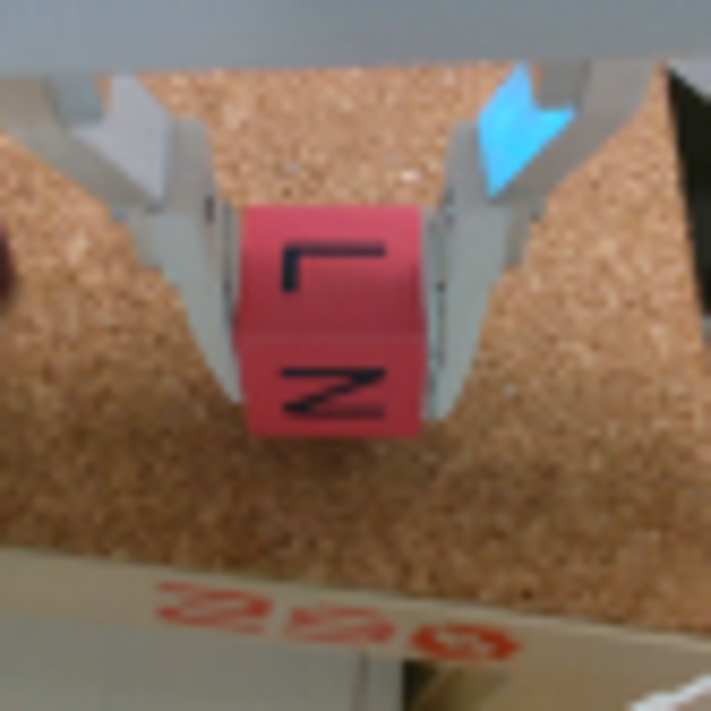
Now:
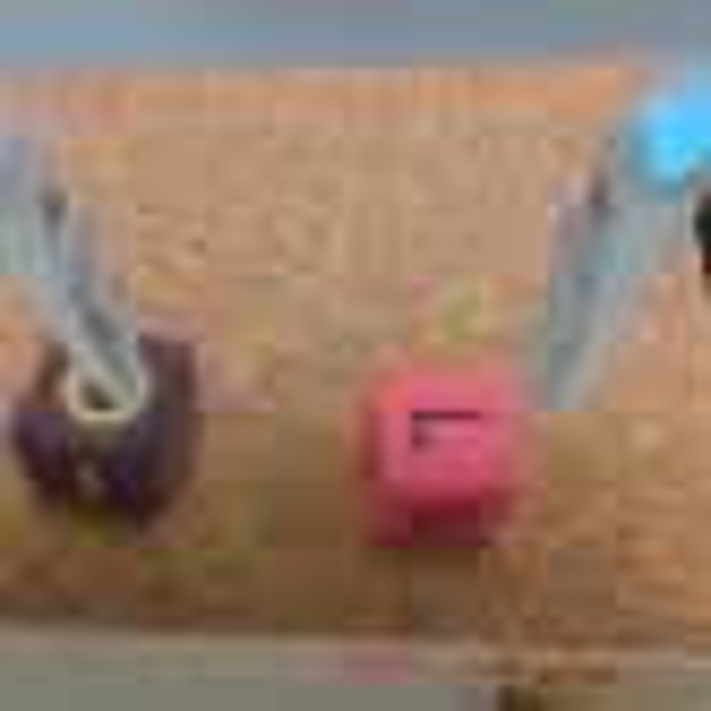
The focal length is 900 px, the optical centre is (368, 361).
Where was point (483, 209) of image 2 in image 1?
[421, 94]
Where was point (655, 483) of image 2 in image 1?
[588, 415]
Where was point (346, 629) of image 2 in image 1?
[160, 549]
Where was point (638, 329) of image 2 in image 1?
[592, 240]
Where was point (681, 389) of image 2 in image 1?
[634, 312]
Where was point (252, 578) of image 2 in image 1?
[46, 475]
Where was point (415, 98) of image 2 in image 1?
out of view
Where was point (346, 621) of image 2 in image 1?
[162, 539]
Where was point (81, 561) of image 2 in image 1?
out of view
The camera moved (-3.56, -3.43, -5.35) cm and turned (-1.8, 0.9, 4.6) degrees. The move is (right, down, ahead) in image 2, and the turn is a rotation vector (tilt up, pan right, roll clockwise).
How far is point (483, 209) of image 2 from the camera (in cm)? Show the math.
Match in image 1: (421, 94)
Lens distortion: small
With the camera's turn undone = (421, 94) rotated by (1.8, -0.9, -4.6) degrees = (384, 60)
Disparity in y = 60 − 209 = -149 px
Pixels from centre = 60 − 361 = -301 px
Depth = (focal length × move down − pixels from centre × move ahead) / disparity = (900 × (-3.43) − (-301) × (-5.35)) / (-149) = (-3087 − 1610.35) / (-149) = -4697.35 / (-149) = 31.5 cm
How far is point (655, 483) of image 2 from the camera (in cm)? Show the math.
Match in image 1: (588, 415)
Lens distortion: small
With the camera's turn undone = (588, 415) rotated by (1.8, -0.9, -4.6) degrees = (575, 369)
Disparity in y = 369 − 483 = -114 px
Pixels from centre = 369 − 361 = 8 px
Depth = (focal length × move down − pixels from centre × move ahead) / disparity = (900 × (-3.43) − 8 × (-5.35)) / (-114) = (-3087 − (-42.8)) / (-114) = -3044.2 / (-114) = 26.7 cm
